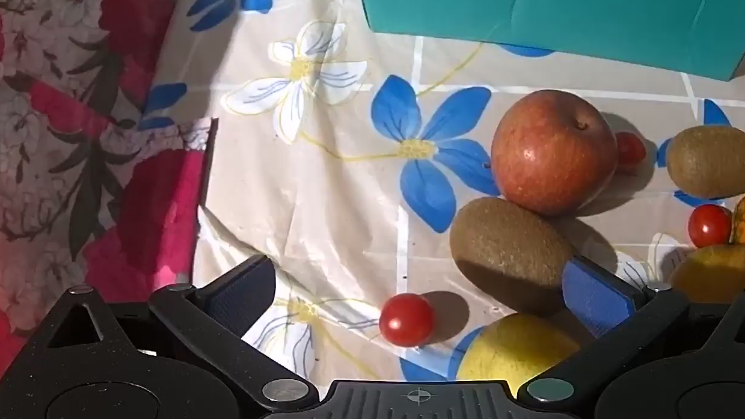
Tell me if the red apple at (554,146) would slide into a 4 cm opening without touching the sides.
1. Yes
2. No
2.
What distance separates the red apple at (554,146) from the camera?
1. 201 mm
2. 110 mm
1.
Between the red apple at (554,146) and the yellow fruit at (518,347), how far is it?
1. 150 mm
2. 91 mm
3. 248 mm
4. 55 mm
2.
